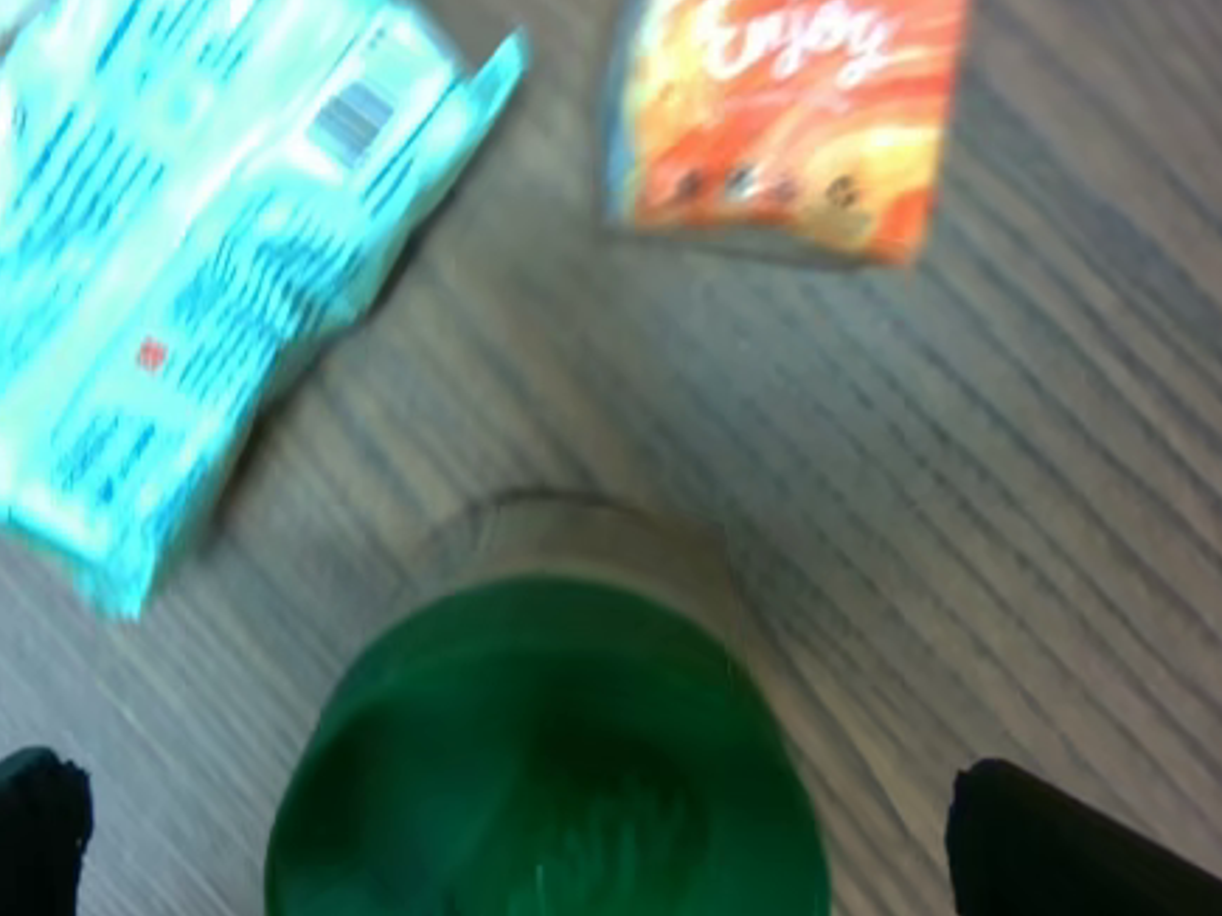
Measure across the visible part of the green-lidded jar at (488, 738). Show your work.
Actual size ≈ 5.3 cm
Edges: (313, 738), (779, 738)
Apparent size = 779 - 313 = 466 px
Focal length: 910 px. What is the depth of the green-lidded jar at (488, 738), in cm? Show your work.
Distance = focal length × actual size / apparent size = 910 × 5.3 / 466 = 10.3 cm
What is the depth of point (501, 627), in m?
0.104
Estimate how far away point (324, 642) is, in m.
0.188
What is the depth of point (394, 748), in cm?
10.2
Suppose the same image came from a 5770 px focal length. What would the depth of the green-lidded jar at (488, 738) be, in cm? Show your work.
Distance = focal length × actual size / apparent size = 5770 × 5.3 / 466 = 65.6 cm
